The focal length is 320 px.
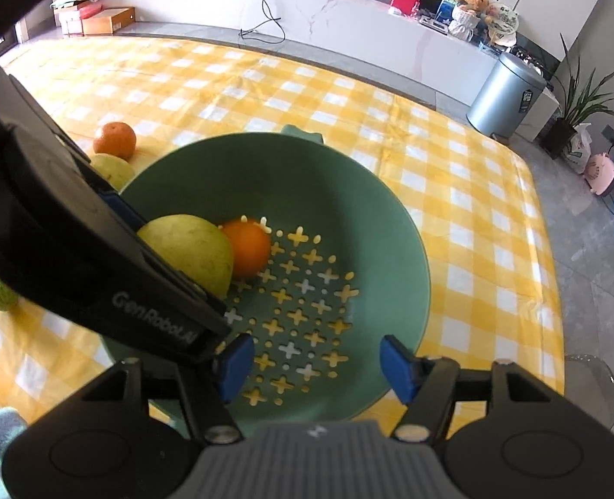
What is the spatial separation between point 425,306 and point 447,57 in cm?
160.6

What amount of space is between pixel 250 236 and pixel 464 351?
201mm

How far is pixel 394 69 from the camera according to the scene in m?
1.43

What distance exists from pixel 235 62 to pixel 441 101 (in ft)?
4.23

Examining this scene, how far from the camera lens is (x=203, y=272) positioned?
0.16m

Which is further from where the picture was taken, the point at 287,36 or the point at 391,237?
the point at 287,36

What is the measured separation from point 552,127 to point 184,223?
1973 millimetres

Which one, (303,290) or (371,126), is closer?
(303,290)

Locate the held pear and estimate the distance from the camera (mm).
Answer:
[188, 250], 152 mm

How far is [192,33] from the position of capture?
139.2 cm

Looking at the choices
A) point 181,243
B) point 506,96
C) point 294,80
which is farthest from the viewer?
point 506,96

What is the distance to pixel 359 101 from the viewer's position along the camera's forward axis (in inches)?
16.83

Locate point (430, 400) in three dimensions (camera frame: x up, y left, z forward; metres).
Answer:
(-0.036, -0.030, 0.068)

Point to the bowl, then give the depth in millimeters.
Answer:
(366, 197), 228 millimeters

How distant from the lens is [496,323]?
268mm

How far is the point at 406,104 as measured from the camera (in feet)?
1.49

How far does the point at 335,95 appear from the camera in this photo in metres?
0.42

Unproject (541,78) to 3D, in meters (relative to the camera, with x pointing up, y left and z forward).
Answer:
(0.791, -1.038, 1.018)

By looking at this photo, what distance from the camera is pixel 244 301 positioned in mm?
240
